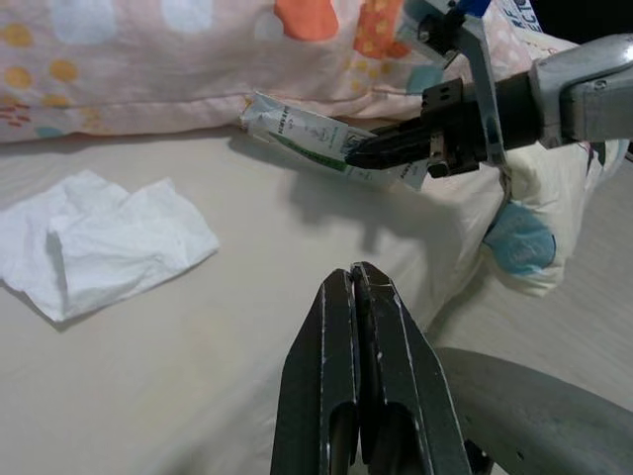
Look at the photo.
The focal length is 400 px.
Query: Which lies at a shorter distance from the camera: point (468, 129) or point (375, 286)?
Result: point (375, 286)
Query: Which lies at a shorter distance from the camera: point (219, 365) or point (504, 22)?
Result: point (219, 365)
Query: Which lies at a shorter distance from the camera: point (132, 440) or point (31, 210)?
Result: point (132, 440)
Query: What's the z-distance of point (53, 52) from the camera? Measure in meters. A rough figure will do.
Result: 0.27 meters
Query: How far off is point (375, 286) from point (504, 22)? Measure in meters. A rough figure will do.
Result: 0.43 meters
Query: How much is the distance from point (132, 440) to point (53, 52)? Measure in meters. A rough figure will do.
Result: 0.24 meters
